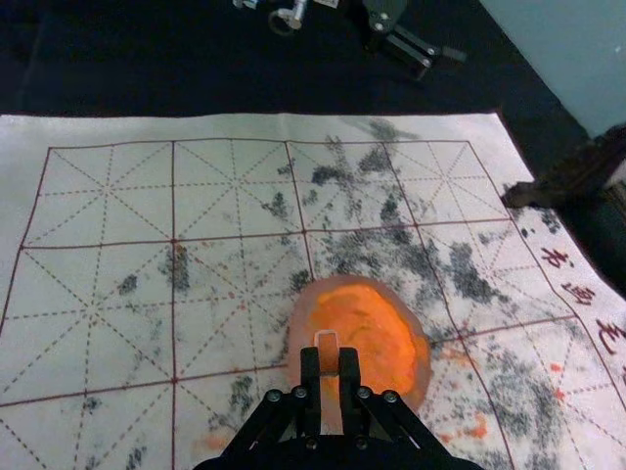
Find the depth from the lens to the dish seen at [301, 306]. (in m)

0.258m.

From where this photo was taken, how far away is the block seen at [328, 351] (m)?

0.155m.

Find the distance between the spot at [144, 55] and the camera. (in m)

0.388m.

